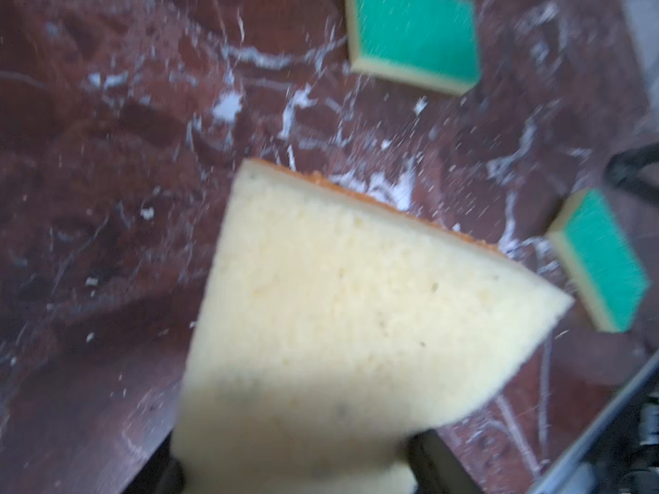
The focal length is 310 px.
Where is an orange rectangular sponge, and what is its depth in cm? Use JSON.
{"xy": [341, 318], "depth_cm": 5.5}
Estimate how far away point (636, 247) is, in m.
0.362
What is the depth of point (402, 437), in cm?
6.6
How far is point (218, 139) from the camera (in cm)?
19.2
